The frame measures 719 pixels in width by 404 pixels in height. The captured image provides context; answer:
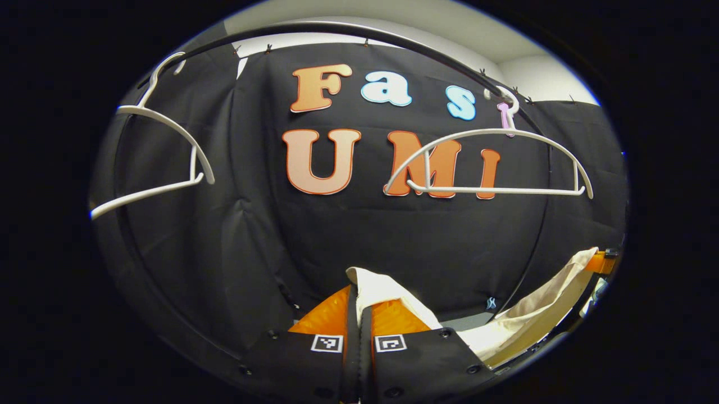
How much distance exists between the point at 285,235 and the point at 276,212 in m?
0.128

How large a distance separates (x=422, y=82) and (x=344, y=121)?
1.514ft

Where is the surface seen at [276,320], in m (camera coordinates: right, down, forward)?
(-0.442, 0.708, 0.706)

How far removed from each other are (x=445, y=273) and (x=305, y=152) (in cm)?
95.5

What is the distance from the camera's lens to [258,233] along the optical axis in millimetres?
749

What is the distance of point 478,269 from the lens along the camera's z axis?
810 millimetres

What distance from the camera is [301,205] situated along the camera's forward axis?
0.743 meters

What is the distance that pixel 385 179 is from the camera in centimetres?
71.6

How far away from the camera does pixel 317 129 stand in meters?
0.659

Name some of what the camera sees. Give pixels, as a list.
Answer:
- cream garment (522, 320)
- white hanger (489, 163)
- black rail (348, 31)

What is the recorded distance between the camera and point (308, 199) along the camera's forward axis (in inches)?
28.99

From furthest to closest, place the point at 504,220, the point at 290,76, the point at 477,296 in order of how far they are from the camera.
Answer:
1. the point at 477,296
2. the point at 504,220
3. the point at 290,76

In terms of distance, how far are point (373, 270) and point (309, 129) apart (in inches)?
30.44

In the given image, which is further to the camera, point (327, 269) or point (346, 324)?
point (327, 269)

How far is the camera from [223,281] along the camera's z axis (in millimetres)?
511

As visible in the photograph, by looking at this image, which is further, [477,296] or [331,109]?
[477,296]

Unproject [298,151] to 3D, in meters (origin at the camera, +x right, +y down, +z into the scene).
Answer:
(-0.244, -0.249, 0.677)

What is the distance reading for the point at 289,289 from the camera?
0.851m
